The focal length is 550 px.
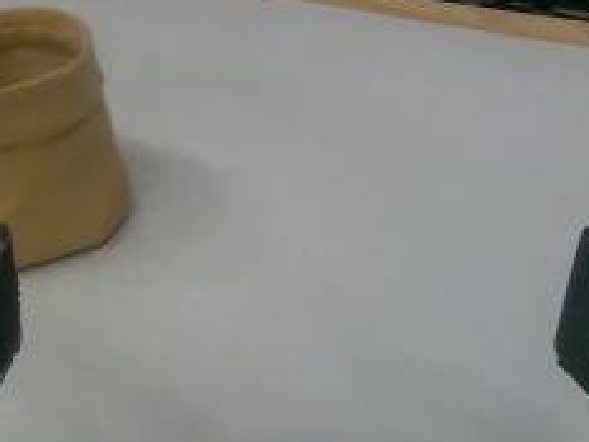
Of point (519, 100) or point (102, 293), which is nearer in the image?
point (102, 293)

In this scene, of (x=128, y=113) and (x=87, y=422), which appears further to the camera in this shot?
(x=128, y=113)

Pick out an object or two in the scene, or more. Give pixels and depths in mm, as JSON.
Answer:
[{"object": "cup", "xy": [26, 140], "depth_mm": 169}]

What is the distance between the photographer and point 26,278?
0.666ft

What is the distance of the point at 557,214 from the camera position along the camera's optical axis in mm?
240

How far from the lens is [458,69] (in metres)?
0.338

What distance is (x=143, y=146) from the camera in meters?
0.272

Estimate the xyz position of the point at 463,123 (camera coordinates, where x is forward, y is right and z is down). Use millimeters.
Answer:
(292, 85, -50)

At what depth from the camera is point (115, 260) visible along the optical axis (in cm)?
21.2

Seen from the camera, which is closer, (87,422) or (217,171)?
(87,422)

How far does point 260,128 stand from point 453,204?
104 millimetres

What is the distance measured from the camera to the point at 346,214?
0.237 m

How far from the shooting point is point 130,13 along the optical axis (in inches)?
15.95

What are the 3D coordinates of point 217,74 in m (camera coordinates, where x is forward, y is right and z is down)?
(0.330, -0.047, -0.088)

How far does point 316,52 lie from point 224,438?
0.261 metres

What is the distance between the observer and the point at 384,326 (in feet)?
0.635

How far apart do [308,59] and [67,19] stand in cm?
17.5

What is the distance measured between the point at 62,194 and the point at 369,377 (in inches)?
4.79
